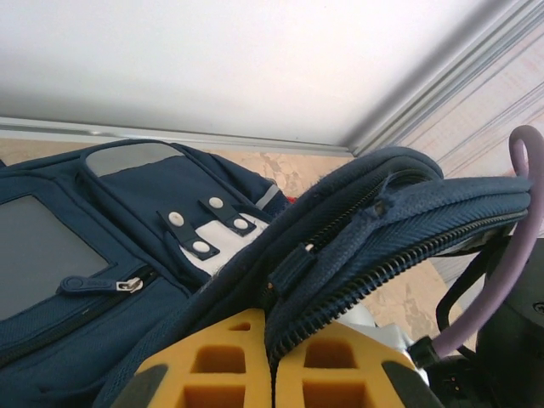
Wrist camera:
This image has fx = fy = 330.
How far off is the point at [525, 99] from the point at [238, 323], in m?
0.774 metres.
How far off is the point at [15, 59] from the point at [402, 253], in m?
0.404 metres.
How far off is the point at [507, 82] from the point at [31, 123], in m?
0.792 metres.
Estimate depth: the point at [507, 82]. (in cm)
64.6 centimetres.
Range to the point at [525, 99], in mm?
629 millimetres.
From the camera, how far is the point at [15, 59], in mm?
322 millimetres.
